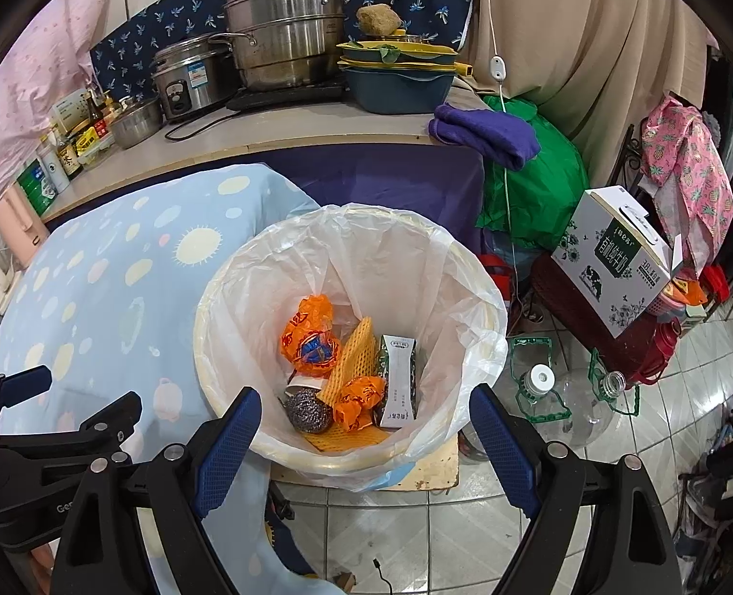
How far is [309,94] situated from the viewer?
0.530 metres

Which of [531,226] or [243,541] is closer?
[243,541]

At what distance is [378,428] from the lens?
0.324 meters

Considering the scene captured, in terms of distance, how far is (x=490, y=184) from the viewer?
22.85 inches

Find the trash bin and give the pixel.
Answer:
(465, 412)

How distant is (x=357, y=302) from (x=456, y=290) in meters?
0.148

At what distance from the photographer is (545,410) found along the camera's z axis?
478 mm

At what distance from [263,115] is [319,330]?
50.8 centimetres

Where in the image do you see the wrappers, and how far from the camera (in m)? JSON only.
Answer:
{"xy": [311, 340], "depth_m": 0.330}

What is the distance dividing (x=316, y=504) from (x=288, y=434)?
0.644m

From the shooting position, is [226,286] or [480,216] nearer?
[226,286]

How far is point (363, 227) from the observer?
0.307 m

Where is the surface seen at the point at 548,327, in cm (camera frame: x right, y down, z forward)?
(73.6, 11.5, 103.7)

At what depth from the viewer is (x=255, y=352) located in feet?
0.968

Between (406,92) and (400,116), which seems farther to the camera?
(400,116)

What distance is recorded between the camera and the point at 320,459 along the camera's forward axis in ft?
0.520

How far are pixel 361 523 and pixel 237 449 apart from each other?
2.821 feet

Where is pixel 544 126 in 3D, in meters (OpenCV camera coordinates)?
(0.535, -0.525, 0.670)

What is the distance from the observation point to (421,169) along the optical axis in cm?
56.8
